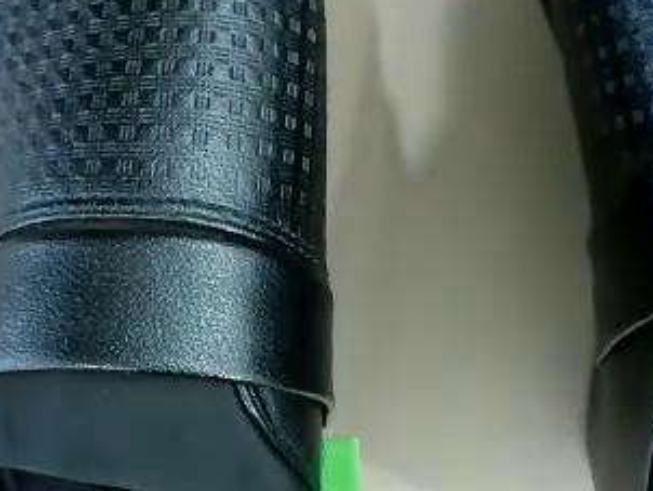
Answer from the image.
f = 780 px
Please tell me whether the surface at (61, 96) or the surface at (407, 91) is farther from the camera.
surface at (407, 91)
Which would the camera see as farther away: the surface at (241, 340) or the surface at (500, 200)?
surface at (500, 200)
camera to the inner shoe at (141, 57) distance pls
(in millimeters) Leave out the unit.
129
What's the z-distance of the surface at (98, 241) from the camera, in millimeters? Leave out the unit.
122
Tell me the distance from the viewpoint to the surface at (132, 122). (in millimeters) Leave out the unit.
127
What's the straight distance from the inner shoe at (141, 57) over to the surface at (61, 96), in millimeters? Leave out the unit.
16
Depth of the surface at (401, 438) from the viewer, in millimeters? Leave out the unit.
228
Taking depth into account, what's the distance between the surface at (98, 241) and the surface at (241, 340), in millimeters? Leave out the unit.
28
